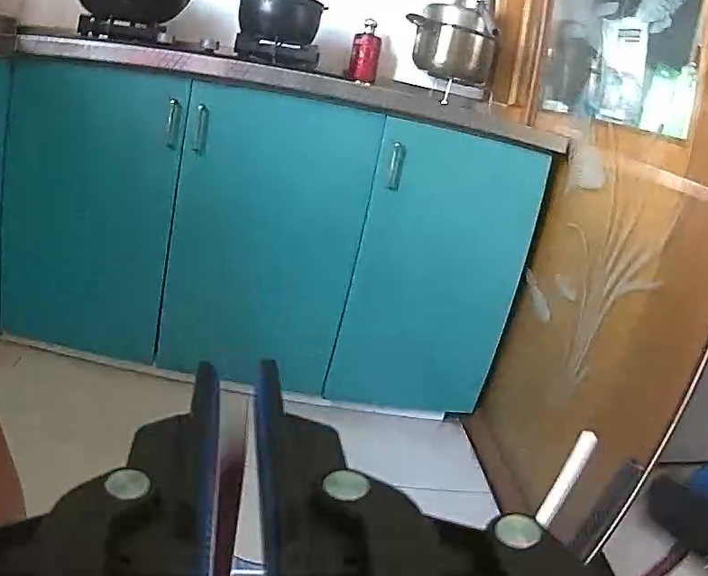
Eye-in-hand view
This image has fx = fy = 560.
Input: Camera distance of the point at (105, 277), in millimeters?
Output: I'd estimate 1195 millimeters.
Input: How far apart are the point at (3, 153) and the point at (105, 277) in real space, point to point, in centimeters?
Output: roughly 38.1 centimeters
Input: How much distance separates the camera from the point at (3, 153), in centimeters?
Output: Looks like 103.9 centimeters.
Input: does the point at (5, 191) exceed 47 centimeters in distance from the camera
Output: yes
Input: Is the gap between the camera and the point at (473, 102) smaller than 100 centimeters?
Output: no
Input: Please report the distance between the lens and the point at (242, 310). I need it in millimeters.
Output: Maybe 1275 millimeters.
